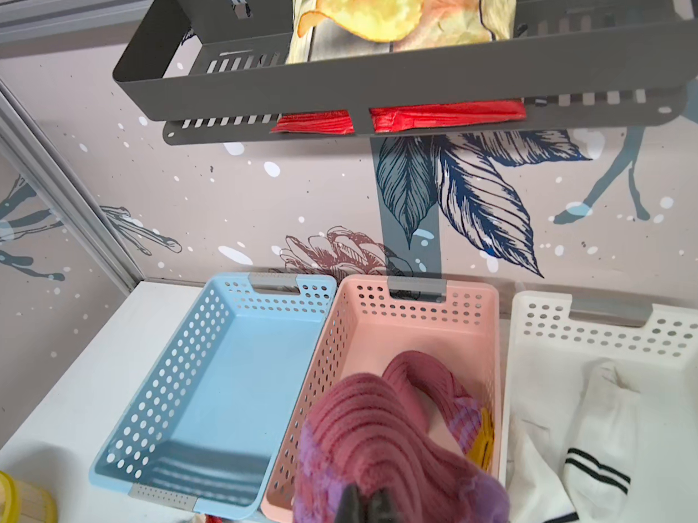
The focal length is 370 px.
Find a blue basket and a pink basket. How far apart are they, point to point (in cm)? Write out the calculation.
Blue basket: at (191, 448), depth ≈ 48.8 cm
Pink basket: at (379, 325), depth ≈ 56.5 cm
Difference in the image plane ≈ 28.8 cm
Depth difference = 56.5 − 48.8 = 7.7 cm
Distance = √(difference in the image plane² + depth difference²) = √(28.8² + 7.7²) = 29.8 cm
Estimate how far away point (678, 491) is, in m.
0.37
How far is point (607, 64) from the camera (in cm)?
20.2
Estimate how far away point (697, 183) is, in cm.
40.3
